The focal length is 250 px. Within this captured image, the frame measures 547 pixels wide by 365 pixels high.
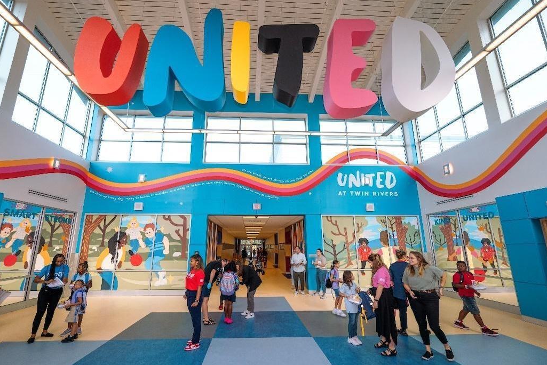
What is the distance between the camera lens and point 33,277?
7030 mm

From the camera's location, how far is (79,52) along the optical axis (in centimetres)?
329

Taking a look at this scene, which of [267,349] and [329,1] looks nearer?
[267,349]

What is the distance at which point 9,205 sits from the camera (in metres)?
6.33

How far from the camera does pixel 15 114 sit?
6.50 meters

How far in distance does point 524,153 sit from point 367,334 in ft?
18.1

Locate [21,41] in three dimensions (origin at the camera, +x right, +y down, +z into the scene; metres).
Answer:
(-6.34, -3.53, 6.38)

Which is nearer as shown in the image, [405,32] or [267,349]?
[405,32]

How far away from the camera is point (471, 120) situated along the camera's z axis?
777cm

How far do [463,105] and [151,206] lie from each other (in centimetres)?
1096

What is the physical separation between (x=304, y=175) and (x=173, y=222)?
16.6 ft

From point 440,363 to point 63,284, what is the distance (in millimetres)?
6273

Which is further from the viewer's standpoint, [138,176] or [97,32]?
[138,176]

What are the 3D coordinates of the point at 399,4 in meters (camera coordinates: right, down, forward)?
(3.57, -5.04, 7.15)

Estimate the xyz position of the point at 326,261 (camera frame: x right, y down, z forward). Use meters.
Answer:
(1.83, 2.76, 8.81)

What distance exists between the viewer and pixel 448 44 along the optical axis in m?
8.48

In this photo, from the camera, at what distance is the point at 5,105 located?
599cm

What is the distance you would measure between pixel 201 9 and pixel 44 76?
16.4ft

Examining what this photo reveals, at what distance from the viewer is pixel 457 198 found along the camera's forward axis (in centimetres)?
793

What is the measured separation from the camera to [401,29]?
3.44 meters

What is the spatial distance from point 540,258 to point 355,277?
4.85 m

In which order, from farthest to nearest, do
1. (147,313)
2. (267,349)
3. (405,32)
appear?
1. (147,313)
2. (267,349)
3. (405,32)

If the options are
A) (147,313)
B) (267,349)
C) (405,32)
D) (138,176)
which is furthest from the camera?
(138,176)
